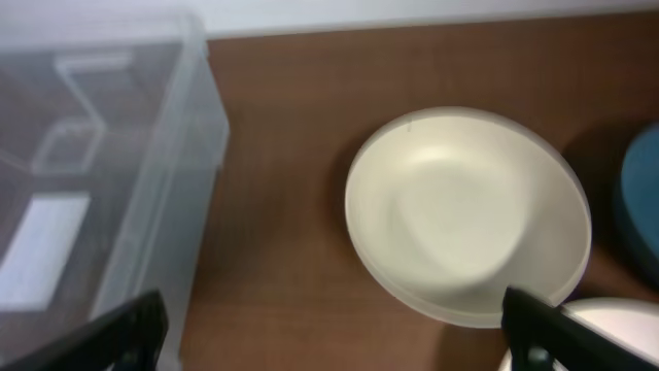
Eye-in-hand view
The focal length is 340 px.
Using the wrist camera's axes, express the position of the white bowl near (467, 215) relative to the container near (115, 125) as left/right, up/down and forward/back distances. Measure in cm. Right by 41.3cm, down by 10.8cm and back by 10.1cm
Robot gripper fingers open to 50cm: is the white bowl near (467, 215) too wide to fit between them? No
